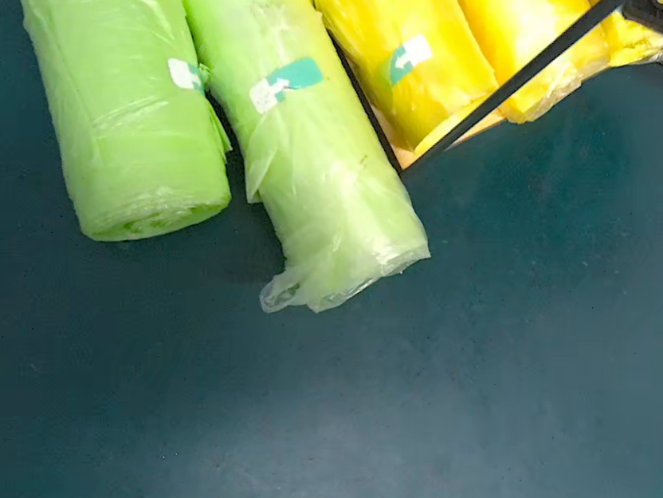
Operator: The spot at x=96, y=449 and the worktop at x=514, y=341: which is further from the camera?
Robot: the worktop at x=514, y=341
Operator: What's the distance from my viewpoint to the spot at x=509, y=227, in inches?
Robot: roughly 11.0 in
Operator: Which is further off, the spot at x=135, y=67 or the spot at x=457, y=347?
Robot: the spot at x=457, y=347
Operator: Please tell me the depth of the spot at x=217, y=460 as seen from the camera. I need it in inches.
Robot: roughly 9.1 in
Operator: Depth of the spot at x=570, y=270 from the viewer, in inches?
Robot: roughly 11.1 in
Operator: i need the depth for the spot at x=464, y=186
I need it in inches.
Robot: roughly 10.9 in
